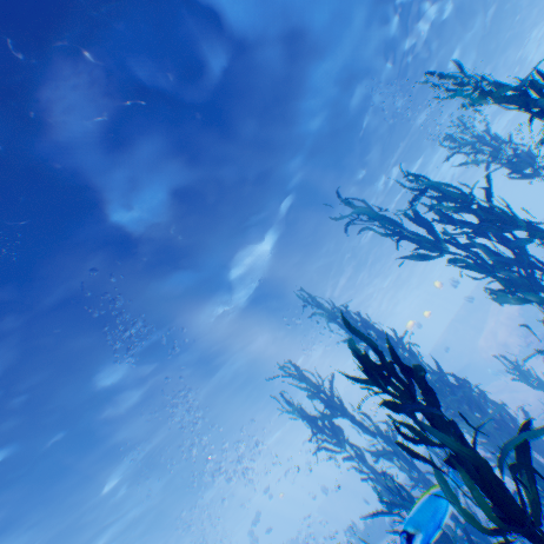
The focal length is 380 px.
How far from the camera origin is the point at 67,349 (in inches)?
422

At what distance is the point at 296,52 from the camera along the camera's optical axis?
9.93m

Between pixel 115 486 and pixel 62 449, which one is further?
pixel 115 486

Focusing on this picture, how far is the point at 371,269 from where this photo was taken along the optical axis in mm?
29626

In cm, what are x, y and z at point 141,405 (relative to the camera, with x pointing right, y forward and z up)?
(-525, 1583, -529)

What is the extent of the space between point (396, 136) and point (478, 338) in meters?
19.4

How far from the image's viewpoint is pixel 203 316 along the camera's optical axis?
49.4ft

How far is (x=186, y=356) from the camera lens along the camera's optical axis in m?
16.1

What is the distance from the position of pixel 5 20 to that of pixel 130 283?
22.6 feet

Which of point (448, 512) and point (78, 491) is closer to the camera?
point (448, 512)

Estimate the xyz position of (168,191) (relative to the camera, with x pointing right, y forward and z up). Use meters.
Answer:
(-2.71, 9.78, 2.17)

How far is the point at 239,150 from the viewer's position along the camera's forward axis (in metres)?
10.7

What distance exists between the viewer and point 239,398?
968 inches

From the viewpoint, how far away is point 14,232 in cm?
754

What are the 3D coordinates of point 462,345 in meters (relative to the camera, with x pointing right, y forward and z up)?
(17.37, 35.21, -6.51)

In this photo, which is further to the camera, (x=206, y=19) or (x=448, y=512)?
(x=206, y=19)

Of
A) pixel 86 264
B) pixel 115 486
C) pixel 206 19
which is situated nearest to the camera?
pixel 206 19

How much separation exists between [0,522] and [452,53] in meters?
26.2

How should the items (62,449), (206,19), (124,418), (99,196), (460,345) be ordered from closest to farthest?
1. (206,19)
2. (99,196)
3. (62,449)
4. (124,418)
5. (460,345)

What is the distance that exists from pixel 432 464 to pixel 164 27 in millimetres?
8196

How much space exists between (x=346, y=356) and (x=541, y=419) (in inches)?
1006

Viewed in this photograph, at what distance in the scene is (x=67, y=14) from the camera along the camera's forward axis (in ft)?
19.1

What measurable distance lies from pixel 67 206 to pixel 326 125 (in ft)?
29.9
